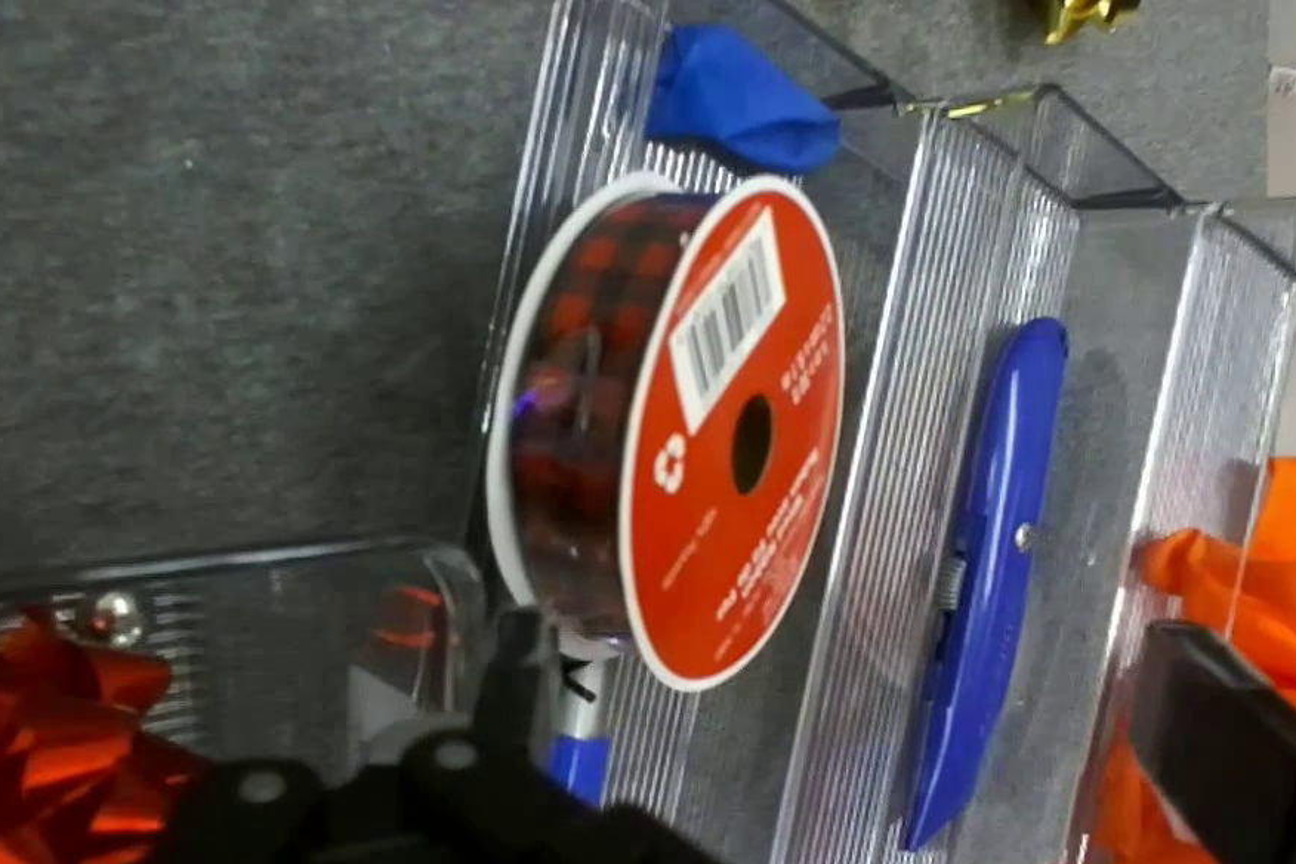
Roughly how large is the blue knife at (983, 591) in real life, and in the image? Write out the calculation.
Physical size: about 15.6 cm
Endpoints: (942, 828), (1030, 322)
Size in pixels = sqrt((1030 - 942)^2 + (828 - 322)^2) = 514 px
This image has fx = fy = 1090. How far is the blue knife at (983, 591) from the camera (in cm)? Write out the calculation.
Depth = focal length * physical size / size in pixels = 1090 * 15.6 / 514 = 33.1 cm
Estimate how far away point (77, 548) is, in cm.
17.8
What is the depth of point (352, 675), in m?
0.217
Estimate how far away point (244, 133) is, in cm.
18.8
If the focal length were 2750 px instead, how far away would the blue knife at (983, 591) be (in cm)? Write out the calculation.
Depth = focal length * physical size / size in pixels = 2750 * 15.6 / 514 = 83.5 cm
